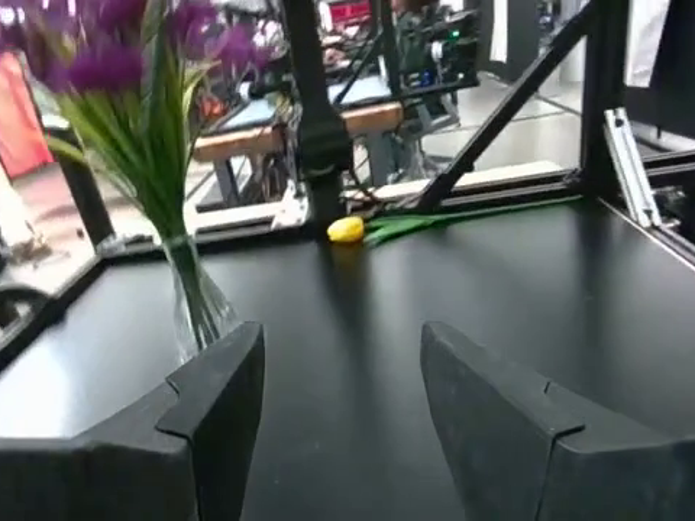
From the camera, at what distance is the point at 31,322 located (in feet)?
1.820

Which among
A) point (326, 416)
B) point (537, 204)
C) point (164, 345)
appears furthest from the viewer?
point (537, 204)

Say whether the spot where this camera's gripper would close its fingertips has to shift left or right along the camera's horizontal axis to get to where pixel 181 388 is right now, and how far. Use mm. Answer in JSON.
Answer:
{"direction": "left", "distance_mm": 25}

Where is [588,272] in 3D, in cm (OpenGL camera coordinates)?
(23.6, -1.2, -48.4)

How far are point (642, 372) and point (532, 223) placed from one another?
0.281 meters

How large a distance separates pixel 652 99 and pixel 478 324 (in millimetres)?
3356

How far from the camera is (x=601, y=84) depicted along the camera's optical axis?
0.598 m

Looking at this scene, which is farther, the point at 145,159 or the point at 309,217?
the point at 309,217

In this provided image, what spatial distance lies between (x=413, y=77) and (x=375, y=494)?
1.718 metres

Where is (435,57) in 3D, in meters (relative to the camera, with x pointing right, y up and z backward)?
(0.307, 0.726, -1.707)

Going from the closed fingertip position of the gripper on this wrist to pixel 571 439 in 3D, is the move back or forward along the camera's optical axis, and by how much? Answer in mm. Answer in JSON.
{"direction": "back", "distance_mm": 49}

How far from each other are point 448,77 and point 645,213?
52.44 inches

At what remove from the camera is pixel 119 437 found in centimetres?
5.5

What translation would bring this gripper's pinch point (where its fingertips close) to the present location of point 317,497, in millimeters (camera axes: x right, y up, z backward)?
(-19, -130, -185)

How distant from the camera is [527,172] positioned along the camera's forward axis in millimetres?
724

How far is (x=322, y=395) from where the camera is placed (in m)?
0.381

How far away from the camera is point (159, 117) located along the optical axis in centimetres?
30.1

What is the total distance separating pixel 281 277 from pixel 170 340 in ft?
0.516

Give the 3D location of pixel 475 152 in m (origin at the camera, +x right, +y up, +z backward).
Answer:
(0.168, 0.144, -0.642)

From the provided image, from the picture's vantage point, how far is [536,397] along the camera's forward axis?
7.2cm

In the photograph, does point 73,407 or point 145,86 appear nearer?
point 145,86

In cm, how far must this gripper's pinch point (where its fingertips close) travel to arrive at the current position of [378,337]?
33.6

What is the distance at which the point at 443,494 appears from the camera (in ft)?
0.940

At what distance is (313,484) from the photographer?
0.305 meters

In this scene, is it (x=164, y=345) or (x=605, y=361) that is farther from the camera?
(x=164, y=345)

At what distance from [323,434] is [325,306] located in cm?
18.1

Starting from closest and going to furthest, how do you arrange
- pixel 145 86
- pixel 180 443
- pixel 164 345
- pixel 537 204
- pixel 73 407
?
pixel 180 443 → pixel 145 86 → pixel 73 407 → pixel 164 345 → pixel 537 204
